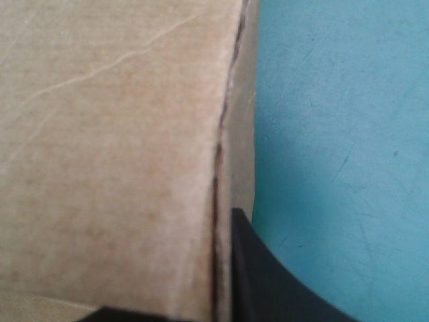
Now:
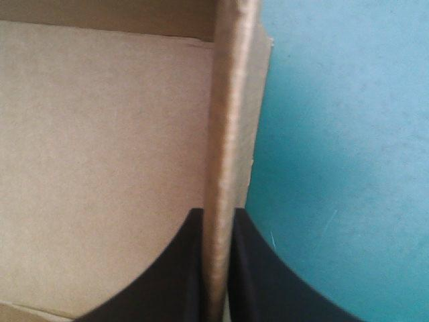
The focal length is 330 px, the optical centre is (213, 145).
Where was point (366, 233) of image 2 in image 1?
[374, 90]
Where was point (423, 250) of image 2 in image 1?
[411, 97]
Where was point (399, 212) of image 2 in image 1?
[394, 74]
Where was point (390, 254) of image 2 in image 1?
[390, 102]
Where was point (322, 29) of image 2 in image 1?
out of view
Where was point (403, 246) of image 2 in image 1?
[398, 96]
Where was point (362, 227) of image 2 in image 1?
[371, 87]
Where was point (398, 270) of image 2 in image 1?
[396, 112]
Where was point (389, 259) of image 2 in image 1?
[389, 106]
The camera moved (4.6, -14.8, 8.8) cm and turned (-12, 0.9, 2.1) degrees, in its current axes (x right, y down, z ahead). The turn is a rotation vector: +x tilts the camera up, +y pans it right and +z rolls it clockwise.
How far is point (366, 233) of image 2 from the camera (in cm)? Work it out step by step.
Same point in image 1: (374, 90)
Lens distortion: small
With the camera's turn undone = (374, 90) rotated by (12, -0.9, -2.1) degrees = (374, 10)
Shift in y = 10 − 233 = -223 px
Pixels from centre = 10 − 145 = -135 px
Depth = (focal length × move down − pixels from centre × move ahead) / shift = (330 × (-14.8) − (-135) × 8.8) / (-223) = (-4884 − (-1188)) / (-223) = -3696 / (-223) = 16.6 cm
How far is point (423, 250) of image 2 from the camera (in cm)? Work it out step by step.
Same point in image 1: (411, 97)
Lens distortion: small
With the camera's turn undone = (411, 97) rotated by (12, -0.9, -2.1) degrees = (412, 16)
Shift in y = 16 − 250 = -234 px
Pixels from centre = 16 − 145 = -129 px
Depth = (focal length × move down − pixels from centre × move ahead) / shift = (330 × (-14.8) − (-129) × 8.8) / (-234) = (-4884 − (-1135.2)) / (-234) = -3748.8 / (-234) = 16.0 cm
